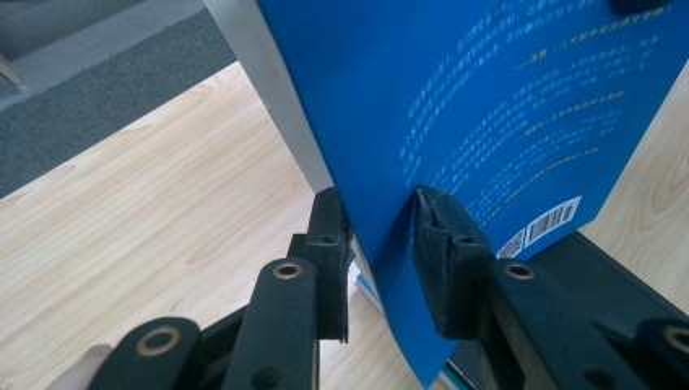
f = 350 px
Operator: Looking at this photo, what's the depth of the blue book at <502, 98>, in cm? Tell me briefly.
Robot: 13.2 centimetres.
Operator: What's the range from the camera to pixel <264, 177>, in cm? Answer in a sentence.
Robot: I'd estimate 36.8 centimetres.
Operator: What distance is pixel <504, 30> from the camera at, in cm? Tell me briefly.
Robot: 11.2 centimetres.
